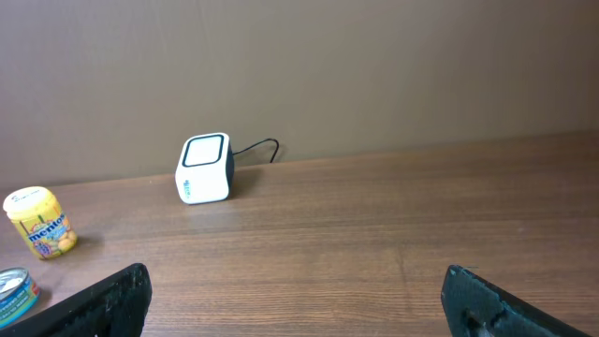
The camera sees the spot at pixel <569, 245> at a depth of 329 mm.
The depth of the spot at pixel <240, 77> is 590 mm.
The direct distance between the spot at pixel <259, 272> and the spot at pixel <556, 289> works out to 299 mm.
